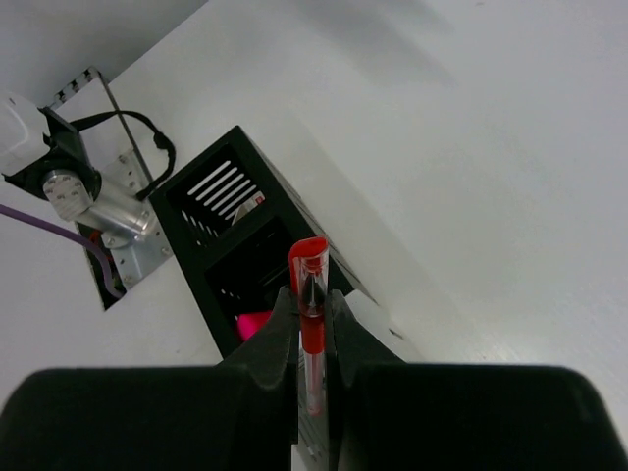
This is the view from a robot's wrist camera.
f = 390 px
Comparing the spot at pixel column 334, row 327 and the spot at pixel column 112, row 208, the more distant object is the spot at pixel column 112, row 208.
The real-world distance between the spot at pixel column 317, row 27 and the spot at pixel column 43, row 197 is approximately 402mm.
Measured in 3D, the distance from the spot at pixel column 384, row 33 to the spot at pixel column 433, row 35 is 63mm.
